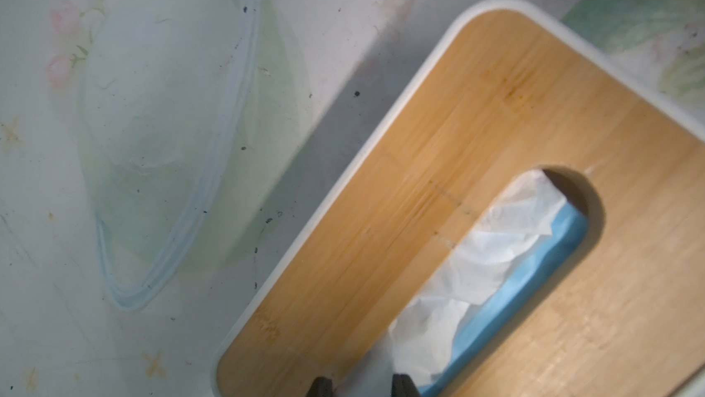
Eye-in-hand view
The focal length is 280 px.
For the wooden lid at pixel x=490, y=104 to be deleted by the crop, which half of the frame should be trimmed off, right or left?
right
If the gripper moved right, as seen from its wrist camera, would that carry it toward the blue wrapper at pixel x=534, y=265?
yes
